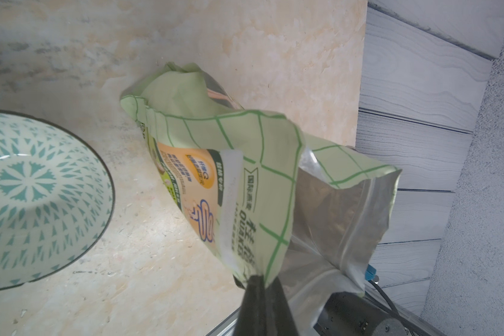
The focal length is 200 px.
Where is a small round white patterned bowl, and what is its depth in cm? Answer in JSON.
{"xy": [40, 192], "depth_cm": 17.4}
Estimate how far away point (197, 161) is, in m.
0.127
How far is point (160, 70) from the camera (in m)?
0.213
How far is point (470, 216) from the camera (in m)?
0.446
